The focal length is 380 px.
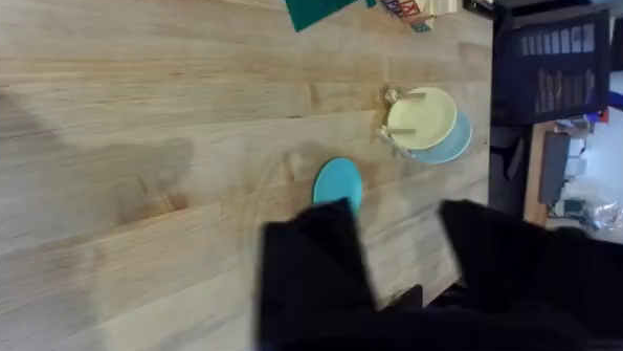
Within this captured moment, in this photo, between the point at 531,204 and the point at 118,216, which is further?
the point at 531,204

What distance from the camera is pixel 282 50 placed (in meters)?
0.51

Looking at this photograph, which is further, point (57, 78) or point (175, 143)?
point (175, 143)

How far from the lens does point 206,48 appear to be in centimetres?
42.8

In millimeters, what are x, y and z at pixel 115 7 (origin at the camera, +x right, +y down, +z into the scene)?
(-184, -157, 358)

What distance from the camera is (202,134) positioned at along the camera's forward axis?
432 millimetres

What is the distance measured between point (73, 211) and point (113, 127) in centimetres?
8.5

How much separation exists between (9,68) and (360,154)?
0.47m

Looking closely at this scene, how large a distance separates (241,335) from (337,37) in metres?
0.45

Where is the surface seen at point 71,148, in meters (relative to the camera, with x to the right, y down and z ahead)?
(-0.215, -0.024, 0.339)

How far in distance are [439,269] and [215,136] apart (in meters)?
0.67

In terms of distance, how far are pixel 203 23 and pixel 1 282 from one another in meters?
0.31

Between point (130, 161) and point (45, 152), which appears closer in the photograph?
point (45, 152)

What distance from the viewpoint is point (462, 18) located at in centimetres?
87.7

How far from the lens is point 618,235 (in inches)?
82.27

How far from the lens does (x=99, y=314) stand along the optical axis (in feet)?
1.20

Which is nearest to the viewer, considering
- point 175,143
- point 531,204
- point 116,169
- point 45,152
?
point 45,152

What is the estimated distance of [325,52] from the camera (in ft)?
1.85

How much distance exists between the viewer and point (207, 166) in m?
0.44

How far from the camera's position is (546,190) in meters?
1.95

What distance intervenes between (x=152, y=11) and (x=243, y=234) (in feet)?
0.89

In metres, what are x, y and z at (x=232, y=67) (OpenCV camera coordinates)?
(-0.093, -0.128, 0.453)

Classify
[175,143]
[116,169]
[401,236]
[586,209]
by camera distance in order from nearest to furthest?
1. [116,169]
2. [175,143]
3. [401,236]
4. [586,209]
